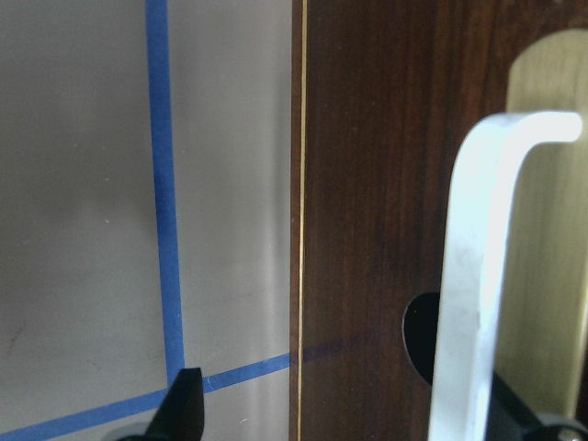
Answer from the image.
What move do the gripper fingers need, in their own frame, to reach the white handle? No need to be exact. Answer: Right: 1 inch; up: 3 inches; back: 2 inches
